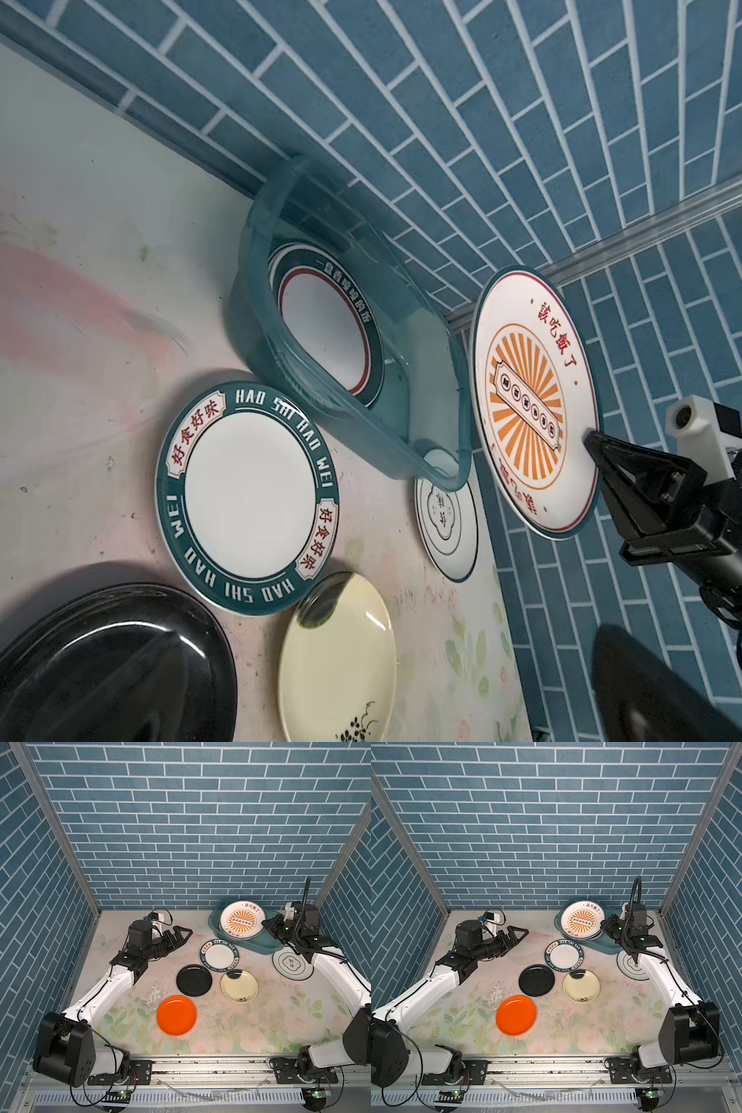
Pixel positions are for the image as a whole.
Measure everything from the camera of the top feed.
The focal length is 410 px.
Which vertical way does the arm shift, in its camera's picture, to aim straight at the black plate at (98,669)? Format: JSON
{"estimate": "down"}

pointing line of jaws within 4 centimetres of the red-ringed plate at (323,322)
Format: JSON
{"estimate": false}

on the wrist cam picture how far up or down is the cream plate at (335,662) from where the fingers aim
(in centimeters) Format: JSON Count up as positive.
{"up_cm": -28.3}

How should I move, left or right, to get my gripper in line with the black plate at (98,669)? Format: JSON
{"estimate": "left"}

